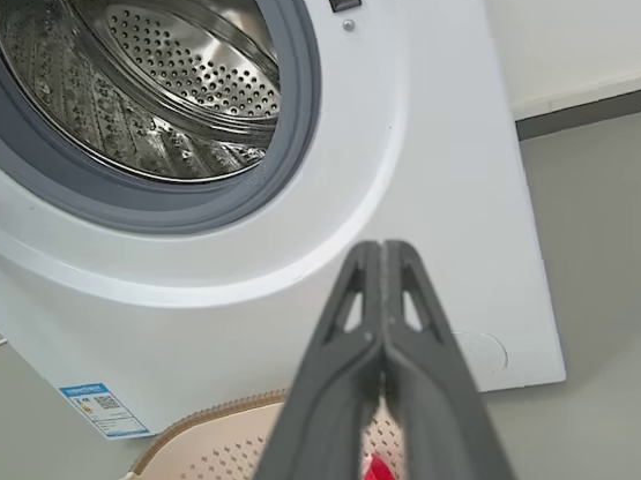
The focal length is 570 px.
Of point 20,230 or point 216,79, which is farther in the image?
point 216,79

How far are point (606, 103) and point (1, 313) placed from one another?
990mm

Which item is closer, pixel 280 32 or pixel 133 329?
pixel 280 32

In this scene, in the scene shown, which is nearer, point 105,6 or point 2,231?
point 2,231

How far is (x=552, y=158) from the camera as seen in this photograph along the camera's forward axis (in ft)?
3.257

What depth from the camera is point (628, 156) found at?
91.5 centimetres

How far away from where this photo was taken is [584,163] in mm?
947

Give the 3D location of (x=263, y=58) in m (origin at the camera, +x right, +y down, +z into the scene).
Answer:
(-0.083, -0.263, 0.829)

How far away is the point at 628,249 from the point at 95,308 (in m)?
0.684

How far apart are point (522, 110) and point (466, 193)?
2.064ft

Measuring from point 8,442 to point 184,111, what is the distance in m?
0.601

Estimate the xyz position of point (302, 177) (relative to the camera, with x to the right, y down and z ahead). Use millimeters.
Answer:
(-17, -56, 513)

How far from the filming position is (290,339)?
0.621 m

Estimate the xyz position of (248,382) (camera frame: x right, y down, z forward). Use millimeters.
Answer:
(-84, 166, 679)

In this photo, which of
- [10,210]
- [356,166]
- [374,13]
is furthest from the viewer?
[10,210]

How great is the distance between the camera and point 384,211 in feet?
1.639

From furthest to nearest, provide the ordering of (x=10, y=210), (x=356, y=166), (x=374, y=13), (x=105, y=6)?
(x=105, y=6) → (x=10, y=210) → (x=356, y=166) → (x=374, y=13)

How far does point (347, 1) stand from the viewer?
411 mm

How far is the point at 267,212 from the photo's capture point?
54.3 cm

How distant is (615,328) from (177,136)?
64.7 centimetres

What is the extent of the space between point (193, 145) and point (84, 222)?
0.932 feet

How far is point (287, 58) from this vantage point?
445 mm

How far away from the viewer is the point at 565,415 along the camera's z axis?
615 mm
